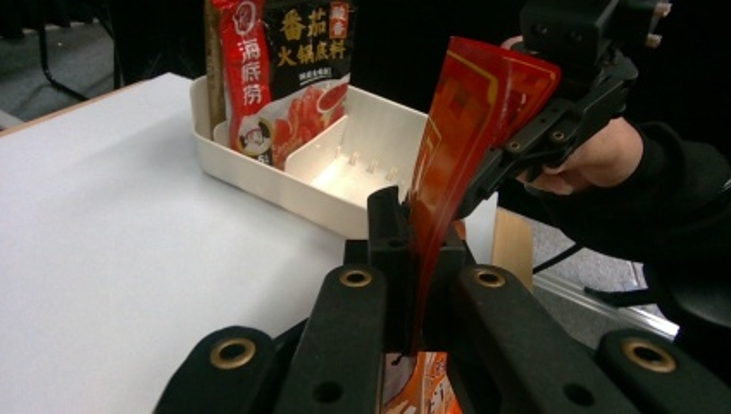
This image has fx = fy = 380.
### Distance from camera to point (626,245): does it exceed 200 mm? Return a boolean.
true

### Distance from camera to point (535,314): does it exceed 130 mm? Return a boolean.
false

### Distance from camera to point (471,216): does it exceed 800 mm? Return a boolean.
false

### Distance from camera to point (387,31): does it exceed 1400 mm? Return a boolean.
false

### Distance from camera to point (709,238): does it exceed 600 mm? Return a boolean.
false

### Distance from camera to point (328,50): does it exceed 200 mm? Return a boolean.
true

